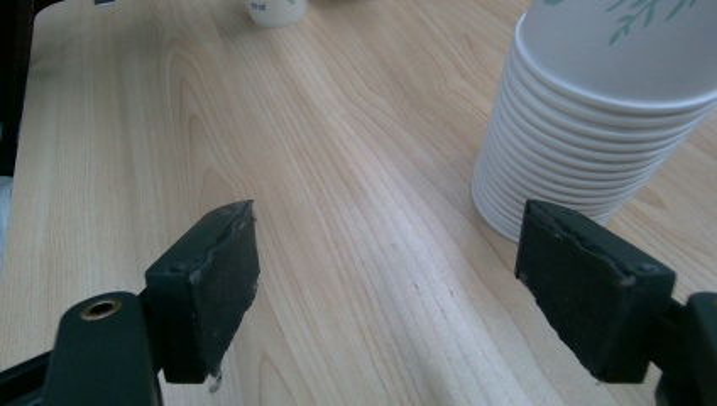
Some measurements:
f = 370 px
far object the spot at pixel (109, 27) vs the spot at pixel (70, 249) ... The spot at pixel (109, 27).
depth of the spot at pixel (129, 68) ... 31.2 centimetres.
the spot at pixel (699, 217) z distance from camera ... 19.4 centimetres.
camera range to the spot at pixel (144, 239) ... 21.3 centimetres.
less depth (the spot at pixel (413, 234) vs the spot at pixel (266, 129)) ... The spot at pixel (413, 234).
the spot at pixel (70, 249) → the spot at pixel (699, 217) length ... 35.1 centimetres.
